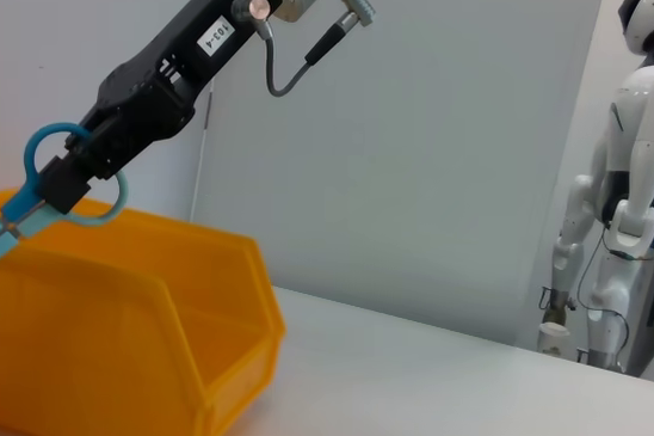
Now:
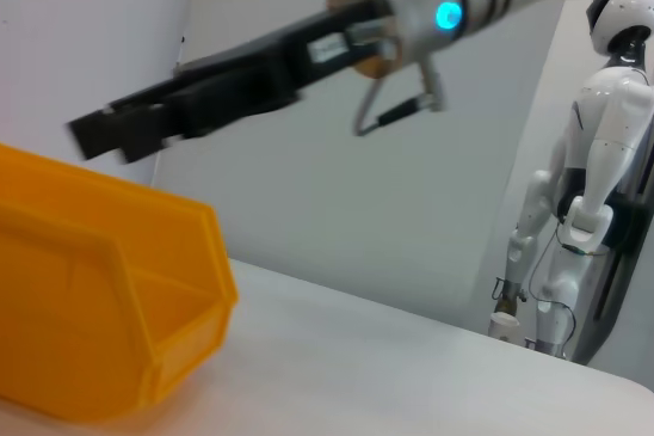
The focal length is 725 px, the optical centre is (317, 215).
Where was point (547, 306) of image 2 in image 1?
[598, 314]
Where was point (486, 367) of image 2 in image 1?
[543, 387]
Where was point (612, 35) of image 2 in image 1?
[647, 33]
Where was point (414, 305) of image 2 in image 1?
[463, 324]
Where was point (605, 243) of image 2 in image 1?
out of view
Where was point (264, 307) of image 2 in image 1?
[310, 335]
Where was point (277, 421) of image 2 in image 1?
out of view
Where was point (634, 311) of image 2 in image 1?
out of view
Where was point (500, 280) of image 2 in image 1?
[547, 289]
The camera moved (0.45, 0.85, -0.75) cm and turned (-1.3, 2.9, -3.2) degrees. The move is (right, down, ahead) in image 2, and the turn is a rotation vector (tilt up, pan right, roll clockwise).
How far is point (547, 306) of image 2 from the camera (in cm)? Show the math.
Same point in image 1: (598, 314)
Lens distortion: small
Without the rotation = (598, 314) rotated by (1.3, -2.9, 3.2) degrees = (550, 310)
Parallax in y = 310 − 306 = 4 px, too small to triangulate
Depth ≈ 182.3 cm
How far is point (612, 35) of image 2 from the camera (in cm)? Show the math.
Same point in image 1: (647, 33)
Lens distortion: small
Without the rotation = (647, 33) rotated by (1.3, -2.9, 3.2) degrees = (615, 37)
Parallax in x = 615 − 612 = 3 px, too small to triangulate
Depth ≈ 206.9 cm
